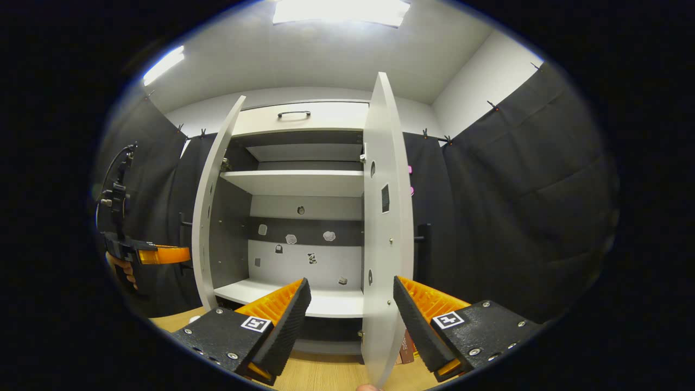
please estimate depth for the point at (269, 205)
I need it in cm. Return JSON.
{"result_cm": 63.5}
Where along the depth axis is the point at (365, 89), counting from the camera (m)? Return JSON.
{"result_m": 1.746}
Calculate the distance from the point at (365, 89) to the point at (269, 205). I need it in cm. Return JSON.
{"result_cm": 200.1}
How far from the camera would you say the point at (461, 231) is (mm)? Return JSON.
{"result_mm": 842}
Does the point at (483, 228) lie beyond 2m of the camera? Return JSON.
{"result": false}
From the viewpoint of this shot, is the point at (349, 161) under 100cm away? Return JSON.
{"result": true}
